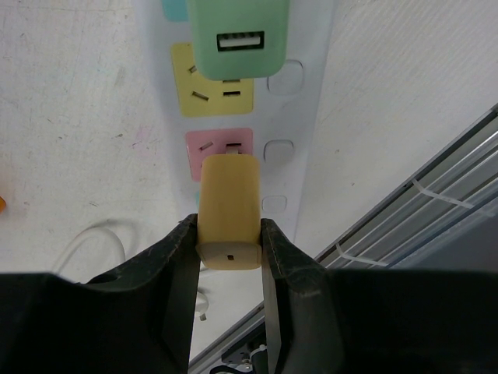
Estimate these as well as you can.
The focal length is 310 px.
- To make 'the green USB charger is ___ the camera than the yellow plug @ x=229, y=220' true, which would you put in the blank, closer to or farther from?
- closer to
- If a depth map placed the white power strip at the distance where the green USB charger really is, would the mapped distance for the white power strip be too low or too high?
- too low
